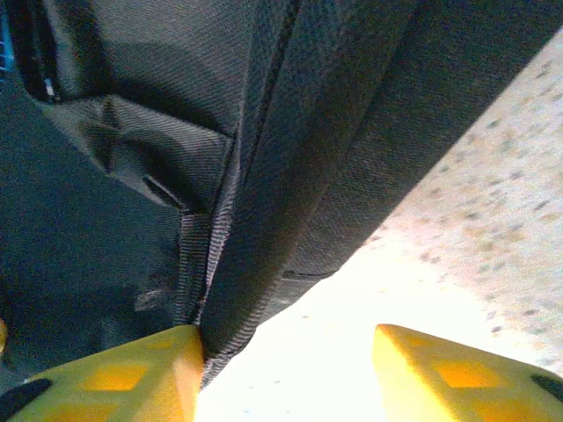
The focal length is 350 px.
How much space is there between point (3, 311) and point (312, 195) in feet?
0.773

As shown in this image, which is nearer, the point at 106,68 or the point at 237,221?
the point at 237,221

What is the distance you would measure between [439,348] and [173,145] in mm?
111

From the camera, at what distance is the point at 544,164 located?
0.091m

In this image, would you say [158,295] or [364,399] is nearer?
[364,399]

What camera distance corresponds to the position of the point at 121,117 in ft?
0.436

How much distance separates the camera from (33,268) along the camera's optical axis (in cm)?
20.9

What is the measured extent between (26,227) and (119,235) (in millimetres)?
82

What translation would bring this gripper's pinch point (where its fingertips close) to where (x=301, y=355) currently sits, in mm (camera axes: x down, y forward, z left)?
(27, 57, -7)

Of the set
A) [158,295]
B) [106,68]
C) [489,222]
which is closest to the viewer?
[489,222]

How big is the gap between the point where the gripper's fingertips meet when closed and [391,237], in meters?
0.053

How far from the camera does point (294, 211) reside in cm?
7.3

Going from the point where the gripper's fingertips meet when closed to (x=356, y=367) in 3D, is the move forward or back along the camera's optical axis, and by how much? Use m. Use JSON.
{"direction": "forward", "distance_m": 0.039}

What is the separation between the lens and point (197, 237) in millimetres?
137

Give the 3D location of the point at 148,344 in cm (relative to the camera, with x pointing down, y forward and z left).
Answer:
(3.0, 7.8, 3.1)

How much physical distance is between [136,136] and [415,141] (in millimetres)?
106

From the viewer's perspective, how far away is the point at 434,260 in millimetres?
111

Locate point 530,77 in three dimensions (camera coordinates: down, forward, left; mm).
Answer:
(-37, 91, -66)

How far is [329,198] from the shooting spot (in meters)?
0.082

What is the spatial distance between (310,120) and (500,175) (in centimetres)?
6.6

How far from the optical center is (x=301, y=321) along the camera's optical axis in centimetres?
14.9

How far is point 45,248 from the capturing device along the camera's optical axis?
0.674 feet

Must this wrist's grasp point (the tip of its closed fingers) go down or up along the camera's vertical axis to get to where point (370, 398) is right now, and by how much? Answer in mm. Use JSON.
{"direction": "down", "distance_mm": 35}

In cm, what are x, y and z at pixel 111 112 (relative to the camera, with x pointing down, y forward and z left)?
(-3.9, 13.2, 6.6)

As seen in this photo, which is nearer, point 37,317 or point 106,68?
point 106,68

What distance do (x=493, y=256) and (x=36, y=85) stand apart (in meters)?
0.171

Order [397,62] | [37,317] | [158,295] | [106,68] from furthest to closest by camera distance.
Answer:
[37,317], [158,295], [106,68], [397,62]
